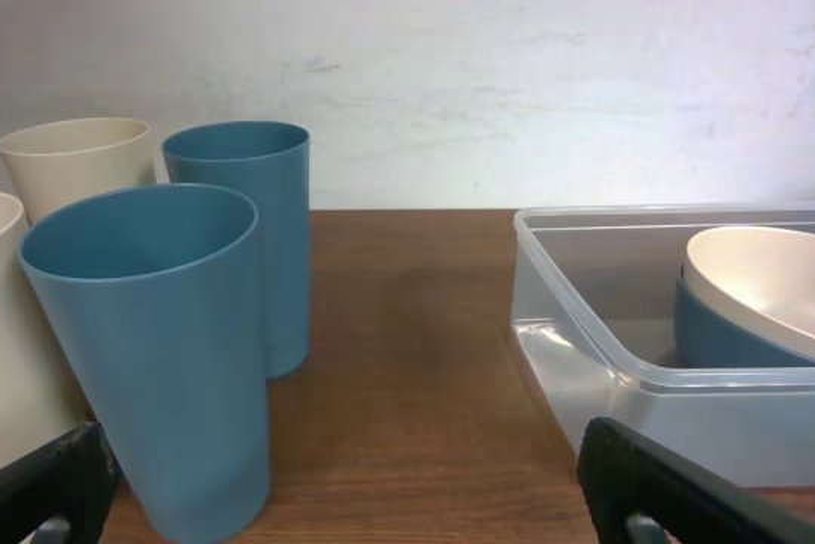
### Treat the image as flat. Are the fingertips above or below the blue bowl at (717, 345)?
In the image, the fingertips are below the blue bowl at (717, 345).

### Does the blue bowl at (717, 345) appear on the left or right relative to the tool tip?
The answer is right.

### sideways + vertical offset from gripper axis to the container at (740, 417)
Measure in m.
Move 0.187 metres right and 0.092 metres down.

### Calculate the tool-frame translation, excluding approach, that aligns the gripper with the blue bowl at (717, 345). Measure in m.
The gripper should go 0.230 metres right and 0.102 metres down.

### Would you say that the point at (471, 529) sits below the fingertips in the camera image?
Yes.

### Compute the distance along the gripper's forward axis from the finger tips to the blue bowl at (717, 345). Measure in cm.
Around 18.3 centimetres forward.

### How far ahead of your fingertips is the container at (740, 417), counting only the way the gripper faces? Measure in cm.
10.8 centimetres more.

